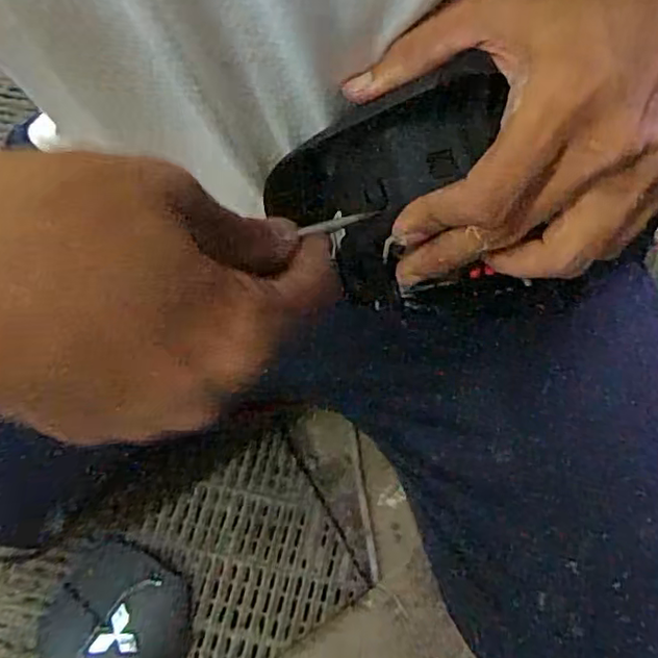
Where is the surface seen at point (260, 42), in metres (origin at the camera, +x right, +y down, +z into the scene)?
(-0.027, -0.115, 0.248)

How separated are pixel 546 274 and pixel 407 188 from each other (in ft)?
0.23

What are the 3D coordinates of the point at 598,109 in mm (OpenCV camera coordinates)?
(92, -75, 203)

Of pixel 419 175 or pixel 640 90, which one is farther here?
pixel 419 175

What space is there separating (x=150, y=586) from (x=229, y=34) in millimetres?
570

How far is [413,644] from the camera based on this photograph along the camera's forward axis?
25.77 inches

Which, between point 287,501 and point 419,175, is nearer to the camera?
point 419,175

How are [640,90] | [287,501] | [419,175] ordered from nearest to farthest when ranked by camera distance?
[640,90]
[419,175]
[287,501]

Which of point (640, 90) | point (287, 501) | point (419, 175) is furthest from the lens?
point (287, 501)

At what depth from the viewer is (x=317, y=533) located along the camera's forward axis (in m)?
0.69

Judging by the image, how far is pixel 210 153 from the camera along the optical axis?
30.0 cm

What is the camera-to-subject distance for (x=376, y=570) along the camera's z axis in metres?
0.67

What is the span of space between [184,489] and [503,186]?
22.17 inches

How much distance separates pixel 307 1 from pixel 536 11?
0.09 metres

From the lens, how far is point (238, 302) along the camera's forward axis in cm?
19.0

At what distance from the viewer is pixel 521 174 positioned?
0.697 ft

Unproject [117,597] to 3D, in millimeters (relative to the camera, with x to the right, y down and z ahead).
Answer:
(-192, 244, 668)

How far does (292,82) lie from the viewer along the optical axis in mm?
265

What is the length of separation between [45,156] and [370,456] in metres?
0.58

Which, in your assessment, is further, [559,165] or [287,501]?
[287,501]

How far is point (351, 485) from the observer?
0.70 meters

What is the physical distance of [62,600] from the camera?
0.69 meters

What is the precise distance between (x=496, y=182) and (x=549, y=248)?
4.4cm
